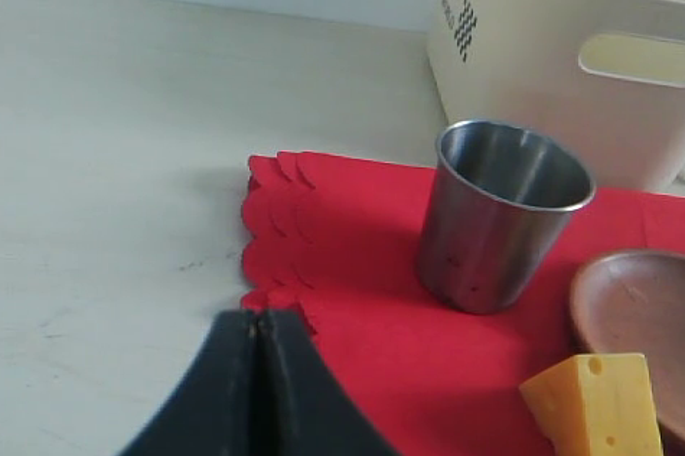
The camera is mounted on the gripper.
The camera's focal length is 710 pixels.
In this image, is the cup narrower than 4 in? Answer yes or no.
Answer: Yes
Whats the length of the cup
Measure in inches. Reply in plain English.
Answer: It comes to about 3.8 in.
